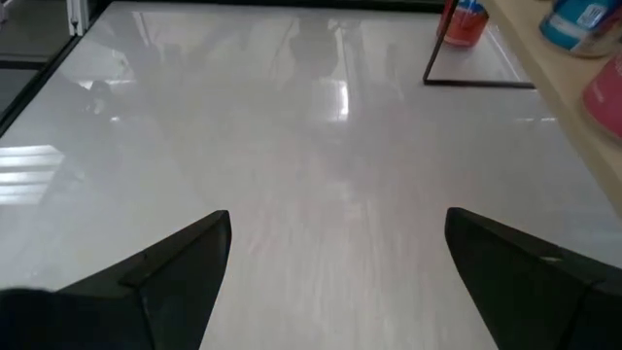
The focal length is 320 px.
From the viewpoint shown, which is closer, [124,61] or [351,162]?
[351,162]

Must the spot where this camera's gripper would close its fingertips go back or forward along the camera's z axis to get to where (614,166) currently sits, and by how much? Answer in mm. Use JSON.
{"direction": "forward", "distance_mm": 60}

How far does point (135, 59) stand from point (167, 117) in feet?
0.458

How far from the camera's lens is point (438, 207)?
32.2cm

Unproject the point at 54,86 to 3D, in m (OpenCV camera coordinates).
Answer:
(-0.340, -0.118, 0.415)

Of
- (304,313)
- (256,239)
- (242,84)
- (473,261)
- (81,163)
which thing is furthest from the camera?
(242,84)

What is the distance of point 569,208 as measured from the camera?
325 mm

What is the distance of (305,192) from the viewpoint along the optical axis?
12.93 inches

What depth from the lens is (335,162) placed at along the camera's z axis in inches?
13.86

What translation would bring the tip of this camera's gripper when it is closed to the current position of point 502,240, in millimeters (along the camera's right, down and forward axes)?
(38, -2, -30)

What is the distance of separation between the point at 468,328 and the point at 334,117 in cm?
26.1

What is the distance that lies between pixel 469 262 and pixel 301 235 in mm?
216

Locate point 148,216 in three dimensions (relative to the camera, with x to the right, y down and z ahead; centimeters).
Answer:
(-15.9, 4.1, 30.6)

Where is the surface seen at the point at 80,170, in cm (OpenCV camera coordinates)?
(-24.8, -0.5, 33.6)

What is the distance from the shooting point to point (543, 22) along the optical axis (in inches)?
9.34

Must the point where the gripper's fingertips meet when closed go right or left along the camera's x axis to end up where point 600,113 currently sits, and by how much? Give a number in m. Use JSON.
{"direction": "right", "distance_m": 0.153}

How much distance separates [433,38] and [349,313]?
448 millimetres

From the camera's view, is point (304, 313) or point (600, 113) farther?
point (304, 313)

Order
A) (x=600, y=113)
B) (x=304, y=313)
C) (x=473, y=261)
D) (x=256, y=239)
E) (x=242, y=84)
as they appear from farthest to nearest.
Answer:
(x=242, y=84) > (x=256, y=239) > (x=304, y=313) > (x=600, y=113) > (x=473, y=261)

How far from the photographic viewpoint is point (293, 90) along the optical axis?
42.1 centimetres

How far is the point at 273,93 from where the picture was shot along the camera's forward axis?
1.368 ft

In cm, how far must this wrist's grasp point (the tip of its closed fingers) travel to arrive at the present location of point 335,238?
19.5

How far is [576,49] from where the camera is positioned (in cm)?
22.2

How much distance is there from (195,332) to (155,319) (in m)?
0.021

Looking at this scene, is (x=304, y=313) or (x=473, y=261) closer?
(x=473, y=261)

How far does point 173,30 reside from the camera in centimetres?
49.9

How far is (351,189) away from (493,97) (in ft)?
0.837
